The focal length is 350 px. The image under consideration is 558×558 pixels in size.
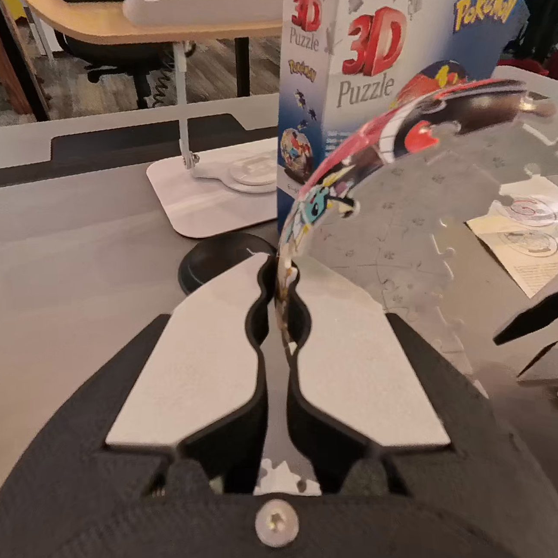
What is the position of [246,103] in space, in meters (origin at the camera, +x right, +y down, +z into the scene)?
(-0.055, -0.294, 0.584)

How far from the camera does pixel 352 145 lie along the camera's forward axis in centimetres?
10.1

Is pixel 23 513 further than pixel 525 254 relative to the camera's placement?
No

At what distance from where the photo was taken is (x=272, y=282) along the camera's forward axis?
0.122m

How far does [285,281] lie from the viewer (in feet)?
0.379

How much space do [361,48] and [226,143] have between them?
294mm

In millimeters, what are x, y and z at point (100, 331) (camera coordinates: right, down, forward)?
(-130, 38, 252)

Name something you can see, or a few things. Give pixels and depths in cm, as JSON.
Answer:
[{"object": "puzzle box", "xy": [394, 57], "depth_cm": 23.1}, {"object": "partly built puzzle ball shell", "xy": [403, 210], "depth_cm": 14.4}]

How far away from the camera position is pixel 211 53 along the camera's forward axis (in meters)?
3.399

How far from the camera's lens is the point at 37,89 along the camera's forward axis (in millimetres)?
1601

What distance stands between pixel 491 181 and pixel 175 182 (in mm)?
336

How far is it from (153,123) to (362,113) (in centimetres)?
38.5

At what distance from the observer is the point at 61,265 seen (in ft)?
0.980

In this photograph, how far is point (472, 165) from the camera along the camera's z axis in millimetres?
124

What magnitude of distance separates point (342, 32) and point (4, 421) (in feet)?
0.980

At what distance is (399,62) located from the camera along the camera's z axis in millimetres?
236

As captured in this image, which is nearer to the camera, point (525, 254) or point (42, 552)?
point (42, 552)
